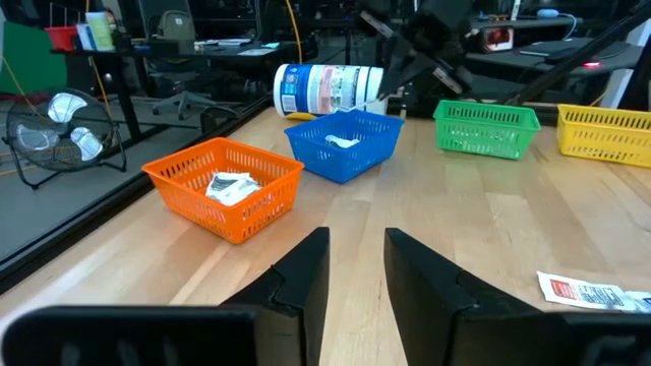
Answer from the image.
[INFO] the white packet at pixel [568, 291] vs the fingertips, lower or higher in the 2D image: Lower.
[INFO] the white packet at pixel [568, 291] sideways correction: Right: 19.3 cm.
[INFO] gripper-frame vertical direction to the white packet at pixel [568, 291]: Down.
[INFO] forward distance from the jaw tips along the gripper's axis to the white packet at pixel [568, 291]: 13.5 cm.
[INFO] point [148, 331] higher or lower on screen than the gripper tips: Lower.
